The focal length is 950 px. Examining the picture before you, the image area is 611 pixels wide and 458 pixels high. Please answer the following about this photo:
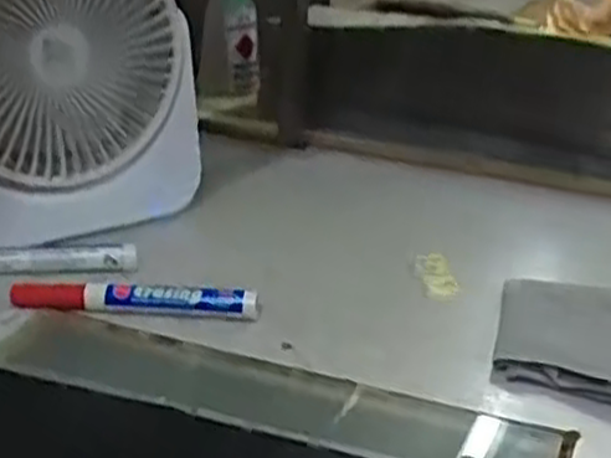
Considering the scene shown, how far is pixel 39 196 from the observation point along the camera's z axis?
0.625 m

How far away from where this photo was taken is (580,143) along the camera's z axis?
835mm

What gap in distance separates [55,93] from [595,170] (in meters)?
0.465

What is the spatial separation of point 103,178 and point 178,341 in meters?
0.165

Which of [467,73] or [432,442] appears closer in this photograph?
[432,442]

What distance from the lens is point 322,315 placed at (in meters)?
0.562

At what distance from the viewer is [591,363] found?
19.39 inches

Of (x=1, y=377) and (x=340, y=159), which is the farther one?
(x=340, y=159)

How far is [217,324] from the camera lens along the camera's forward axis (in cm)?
54.1

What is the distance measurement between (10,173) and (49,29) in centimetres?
9.4

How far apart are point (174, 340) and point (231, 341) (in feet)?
0.104

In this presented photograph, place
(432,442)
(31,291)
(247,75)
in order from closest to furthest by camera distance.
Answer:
(432,442), (31,291), (247,75)

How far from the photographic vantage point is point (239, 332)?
53.5 centimetres

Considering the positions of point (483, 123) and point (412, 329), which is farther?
point (483, 123)

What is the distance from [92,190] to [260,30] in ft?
1.354

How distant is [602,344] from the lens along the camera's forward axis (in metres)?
0.509

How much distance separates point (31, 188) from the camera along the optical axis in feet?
2.047

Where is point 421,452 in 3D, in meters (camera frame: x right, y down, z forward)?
(0.053, 0.102, 0.429)

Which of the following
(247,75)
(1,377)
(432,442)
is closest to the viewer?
(432,442)

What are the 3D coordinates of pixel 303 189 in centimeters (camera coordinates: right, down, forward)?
(-0.1, -3.3, 79.4)

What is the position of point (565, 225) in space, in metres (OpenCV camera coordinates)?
(0.205, -0.003, 0.745)

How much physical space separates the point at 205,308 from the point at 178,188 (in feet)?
0.492

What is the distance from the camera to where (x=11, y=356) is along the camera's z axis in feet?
1.648
